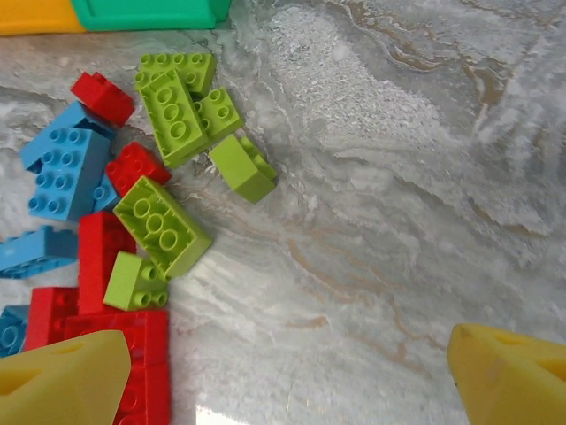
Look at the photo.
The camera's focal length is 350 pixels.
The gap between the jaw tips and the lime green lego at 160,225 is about 16 cm.
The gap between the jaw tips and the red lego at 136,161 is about 19 cm.
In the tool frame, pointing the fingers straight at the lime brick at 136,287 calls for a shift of 9 cm left and 6 cm down.
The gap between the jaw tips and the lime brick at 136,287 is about 14 cm.
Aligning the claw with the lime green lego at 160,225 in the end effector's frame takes 8 cm left and 3 cm down.
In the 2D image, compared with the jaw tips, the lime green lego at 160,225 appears higher.
